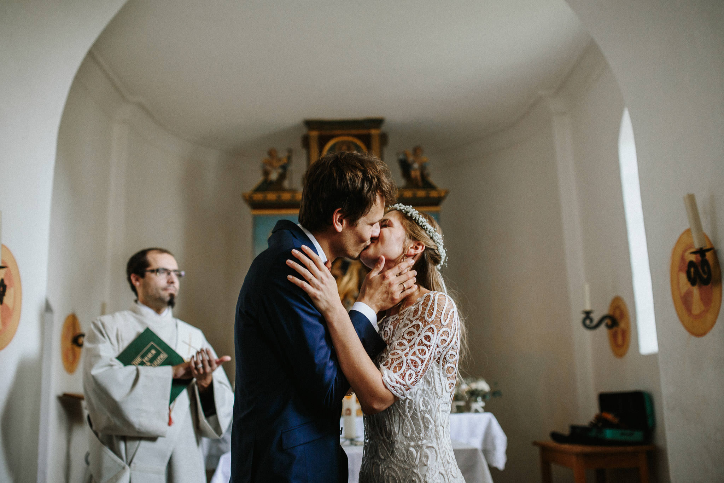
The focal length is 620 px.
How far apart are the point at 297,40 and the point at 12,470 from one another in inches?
168

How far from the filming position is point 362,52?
615 cm

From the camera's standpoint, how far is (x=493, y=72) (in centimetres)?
663

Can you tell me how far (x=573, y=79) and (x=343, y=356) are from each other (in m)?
5.54

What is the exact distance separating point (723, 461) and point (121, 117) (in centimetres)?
621

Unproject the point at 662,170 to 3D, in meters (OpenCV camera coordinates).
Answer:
(1.60, -0.38, 3.28)

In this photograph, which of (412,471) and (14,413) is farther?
(14,413)

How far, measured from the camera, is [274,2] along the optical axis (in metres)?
5.28

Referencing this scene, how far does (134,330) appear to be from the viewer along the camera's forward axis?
389 centimetres

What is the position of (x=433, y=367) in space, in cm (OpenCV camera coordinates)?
(26, 46, 225)

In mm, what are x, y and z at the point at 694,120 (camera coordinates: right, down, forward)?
(1595, -580, 2959)

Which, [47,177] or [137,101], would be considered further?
[137,101]

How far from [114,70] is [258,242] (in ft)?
8.12

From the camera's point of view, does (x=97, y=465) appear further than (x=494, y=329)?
No

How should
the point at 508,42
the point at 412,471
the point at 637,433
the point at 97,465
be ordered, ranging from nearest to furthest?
the point at 412,471, the point at 97,465, the point at 637,433, the point at 508,42

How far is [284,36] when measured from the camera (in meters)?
5.82

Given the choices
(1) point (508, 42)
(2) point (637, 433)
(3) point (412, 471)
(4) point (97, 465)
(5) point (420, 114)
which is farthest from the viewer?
(5) point (420, 114)

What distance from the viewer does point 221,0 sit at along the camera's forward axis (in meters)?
5.21

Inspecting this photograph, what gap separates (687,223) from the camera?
3.09m

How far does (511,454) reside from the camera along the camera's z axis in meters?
7.18

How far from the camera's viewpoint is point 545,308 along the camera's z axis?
706 centimetres

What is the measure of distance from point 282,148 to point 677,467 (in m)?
6.43

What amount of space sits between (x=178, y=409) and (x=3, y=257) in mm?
1310
